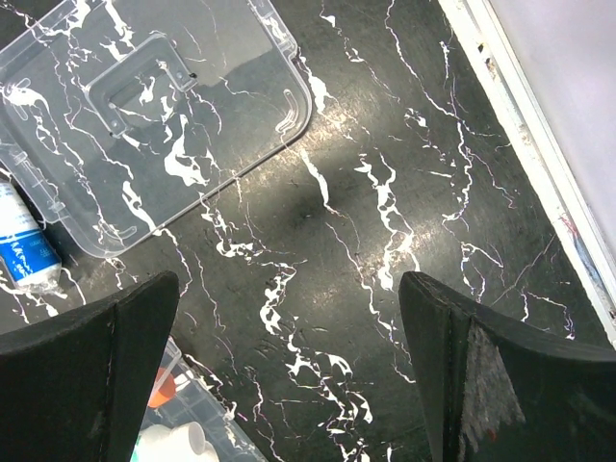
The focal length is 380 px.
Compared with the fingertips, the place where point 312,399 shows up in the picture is lower.
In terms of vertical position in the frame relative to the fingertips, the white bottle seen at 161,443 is further down.
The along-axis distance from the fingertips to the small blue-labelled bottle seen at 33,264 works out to 0.096 m.
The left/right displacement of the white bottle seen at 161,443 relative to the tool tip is 0.120 m left.
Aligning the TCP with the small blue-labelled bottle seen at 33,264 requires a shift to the left.
